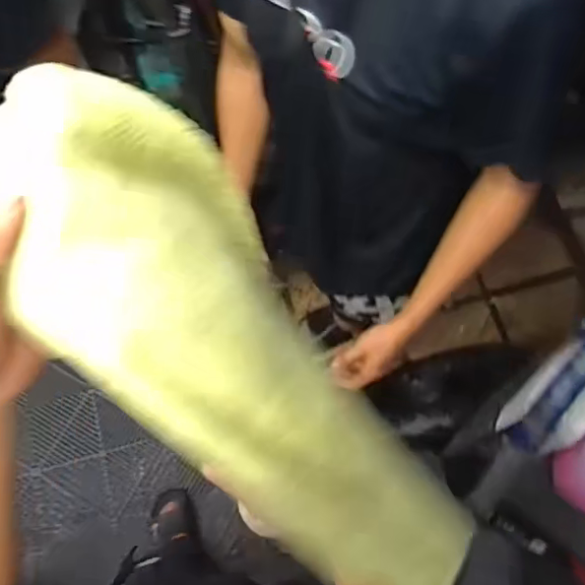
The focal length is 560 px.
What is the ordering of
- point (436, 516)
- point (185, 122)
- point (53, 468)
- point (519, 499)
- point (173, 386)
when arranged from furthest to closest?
point (53, 468)
point (519, 499)
point (436, 516)
point (185, 122)
point (173, 386)

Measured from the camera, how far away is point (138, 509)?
1.553m

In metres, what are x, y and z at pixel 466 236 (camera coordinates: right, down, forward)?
(0.228, -0.072, 0.738)

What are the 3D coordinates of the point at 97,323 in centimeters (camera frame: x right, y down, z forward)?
(-9.4, 1.5, 26.8)

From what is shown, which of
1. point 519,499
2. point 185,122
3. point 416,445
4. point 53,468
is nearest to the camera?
point 185,122

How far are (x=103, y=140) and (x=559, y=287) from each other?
165.7 centimetres

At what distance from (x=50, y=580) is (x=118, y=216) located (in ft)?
5.375

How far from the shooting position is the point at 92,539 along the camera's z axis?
1.555m

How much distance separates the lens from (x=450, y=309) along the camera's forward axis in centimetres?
169.8

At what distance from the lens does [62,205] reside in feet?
0.825

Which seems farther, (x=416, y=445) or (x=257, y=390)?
(x=416, y=445)

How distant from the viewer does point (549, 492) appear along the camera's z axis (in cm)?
107.9

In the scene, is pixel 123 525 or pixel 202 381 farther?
pixel 123 525

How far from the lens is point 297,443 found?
0.336m

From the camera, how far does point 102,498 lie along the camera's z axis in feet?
5.215

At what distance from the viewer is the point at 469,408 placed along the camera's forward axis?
135.1 cm

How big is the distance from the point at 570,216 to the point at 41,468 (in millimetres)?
1803

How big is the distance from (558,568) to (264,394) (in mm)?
974

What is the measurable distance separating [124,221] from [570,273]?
166.4 cm

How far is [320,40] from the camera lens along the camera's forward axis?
0.535m

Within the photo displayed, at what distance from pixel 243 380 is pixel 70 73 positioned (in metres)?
0.177

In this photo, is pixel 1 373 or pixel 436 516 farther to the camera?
pixel 436 516

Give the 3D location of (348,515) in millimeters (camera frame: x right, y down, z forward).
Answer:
(37, 150, 368)
